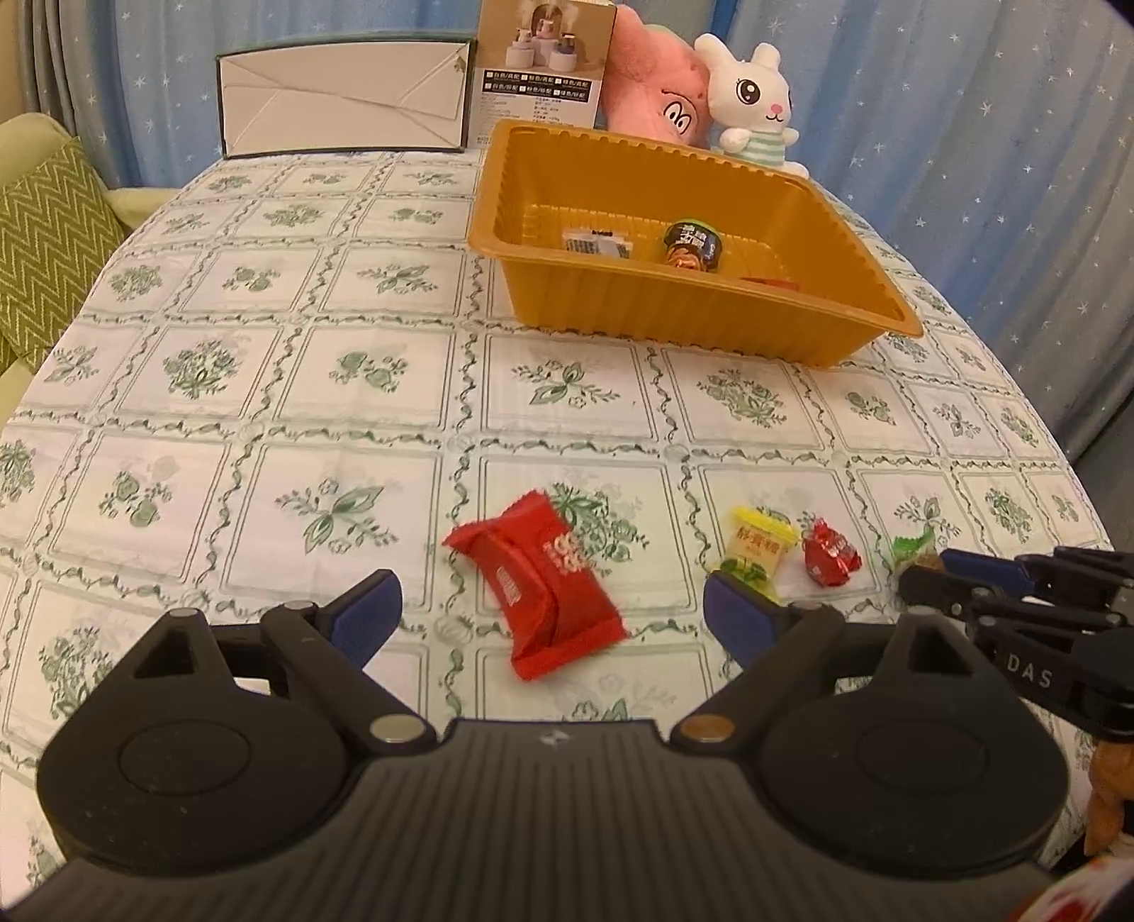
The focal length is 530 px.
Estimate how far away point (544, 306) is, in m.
0.271
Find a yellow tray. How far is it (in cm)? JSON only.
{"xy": [549, 181], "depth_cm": 37.3}
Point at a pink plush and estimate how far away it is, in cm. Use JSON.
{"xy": [655, 81], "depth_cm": 45.2}
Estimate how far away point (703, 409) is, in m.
0.266
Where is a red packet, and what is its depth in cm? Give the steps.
Position in the image: (560, 615)
Edges: (497, 517), (576, 658)
Span in the image = sqrt((576 - 497)**2 + (658 - 517)**2) = 162 px
Physical span ~ 5.5 cm
Depth = focal length * physical span / span in the image = 530 * 5.5 / 162 = 18.0 cm
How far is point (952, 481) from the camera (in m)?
0.263
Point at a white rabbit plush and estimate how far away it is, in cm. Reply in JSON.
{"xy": [750, 97], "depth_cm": 43.1}
